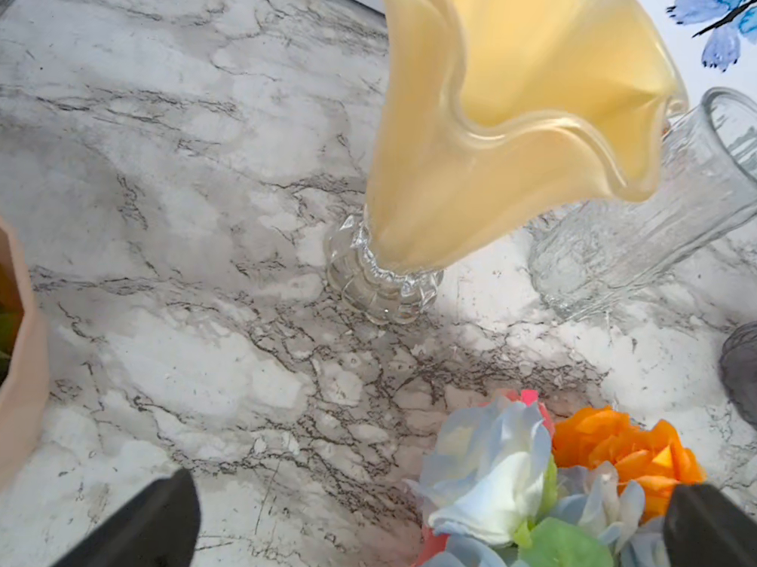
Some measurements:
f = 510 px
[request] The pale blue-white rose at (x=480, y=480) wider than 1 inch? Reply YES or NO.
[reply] YES
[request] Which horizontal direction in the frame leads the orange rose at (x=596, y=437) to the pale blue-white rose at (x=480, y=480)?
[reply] left
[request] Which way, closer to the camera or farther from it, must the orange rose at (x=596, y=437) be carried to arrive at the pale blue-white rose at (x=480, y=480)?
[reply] closer
